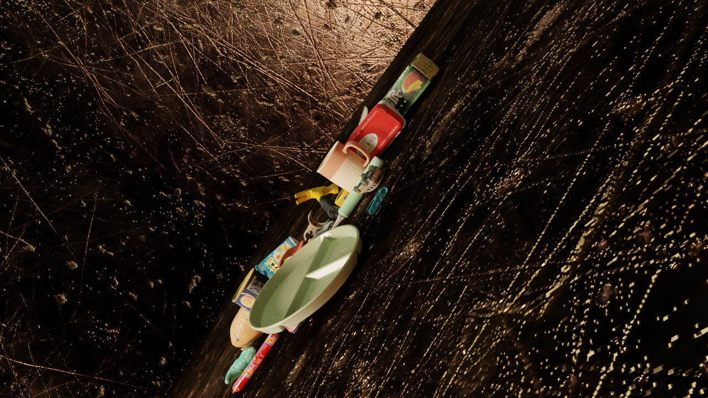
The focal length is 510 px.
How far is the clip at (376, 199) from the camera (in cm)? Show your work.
Edges: (385, 186), (368, 215)
Physical span ≈ 5.7 cm
Apparent span = √((385 − 368)² + (215 − 186)²) = 34 px
Distance from the camera = focal length × physical span / apparent span = 510 × 5.7 / 34 = 85.5 cm
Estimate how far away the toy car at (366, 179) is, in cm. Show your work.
Edges: (378, 166), (361, 193)
Physical span ≈ 6.2 cm
Apparent span = √((378 − 361)² + (193 − 166)²) = 32 px
Distance from the camera = focal length × physical span / apparent span = 510 × 6.2 / 32 = 98.8 cm
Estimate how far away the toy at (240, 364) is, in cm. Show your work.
Edges: (254, 344), (225, 384)
Physical span ≈ 10.5 cm
Apparent span = √((254 − 225)² + (384 − 344)²) = 49 px
Distance from the camera = focal length × physical span / apparent span = 510 × 10.5 / 49 = 109.3 cm
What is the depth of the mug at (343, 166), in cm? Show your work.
Edges: (358, 143), (332, 182)
Physical span ≈ 10.4 cm
Apparent span = √((358 − 332)² + (182 − 143)²) = 47 px
Distance from the camera = focal length × physical span / apparent span = 510 × 10.4 / 47 = 112.9 cm
